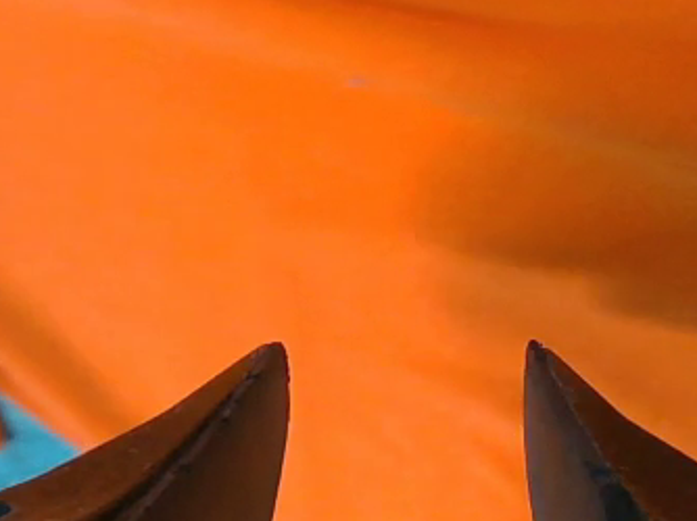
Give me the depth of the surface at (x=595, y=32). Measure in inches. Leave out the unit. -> 5.2
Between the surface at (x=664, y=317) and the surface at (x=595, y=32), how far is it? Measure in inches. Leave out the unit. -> 2.2
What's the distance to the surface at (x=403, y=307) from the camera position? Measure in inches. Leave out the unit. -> 7.3
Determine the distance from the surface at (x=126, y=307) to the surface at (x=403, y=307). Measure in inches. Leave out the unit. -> 3.6
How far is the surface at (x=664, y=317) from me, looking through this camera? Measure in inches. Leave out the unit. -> 6.0
